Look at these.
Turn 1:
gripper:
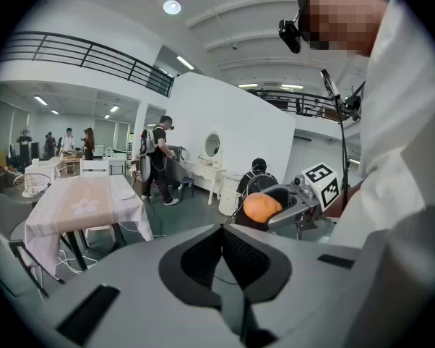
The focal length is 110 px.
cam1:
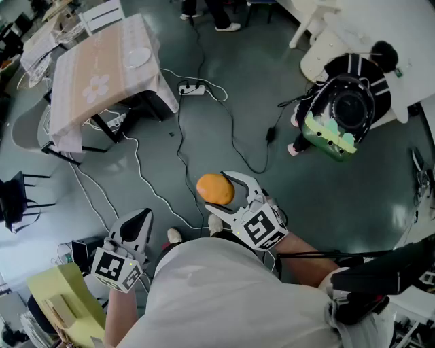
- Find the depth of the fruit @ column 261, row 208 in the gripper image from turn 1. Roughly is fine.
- 0.2 metres
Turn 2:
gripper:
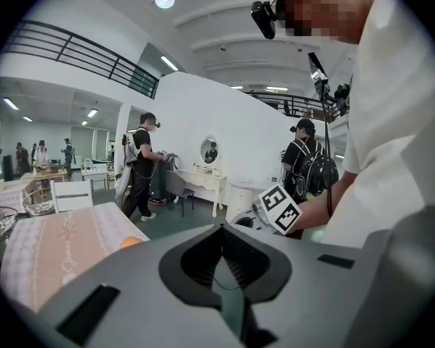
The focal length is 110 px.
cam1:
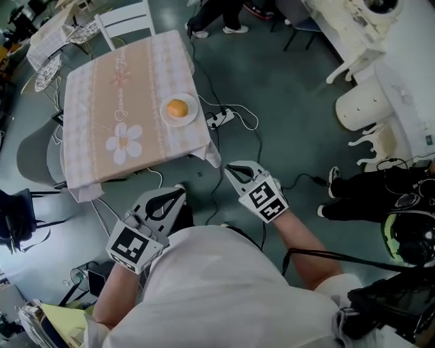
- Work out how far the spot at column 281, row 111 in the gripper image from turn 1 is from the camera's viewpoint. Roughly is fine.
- 1.8 metres
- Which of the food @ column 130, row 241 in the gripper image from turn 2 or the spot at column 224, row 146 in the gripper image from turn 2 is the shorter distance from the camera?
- The food @ column 130, row 241 in the gripper image from turn 2
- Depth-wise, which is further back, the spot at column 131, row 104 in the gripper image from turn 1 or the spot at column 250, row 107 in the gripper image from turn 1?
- The spot at column 131, row 104 in the gripper image from turn 1
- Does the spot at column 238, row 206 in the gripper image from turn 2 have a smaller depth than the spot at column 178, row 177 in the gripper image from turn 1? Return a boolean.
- True
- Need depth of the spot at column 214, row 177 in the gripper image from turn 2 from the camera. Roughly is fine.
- 2.0 metres
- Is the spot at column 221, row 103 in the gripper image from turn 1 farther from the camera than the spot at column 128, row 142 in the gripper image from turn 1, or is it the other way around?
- The spot at column 128, row 142 in the gripper image from turn 1
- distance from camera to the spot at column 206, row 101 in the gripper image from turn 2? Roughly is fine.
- 2.3 metres
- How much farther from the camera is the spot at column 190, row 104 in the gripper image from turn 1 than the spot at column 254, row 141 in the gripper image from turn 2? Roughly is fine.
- 0.9 metres
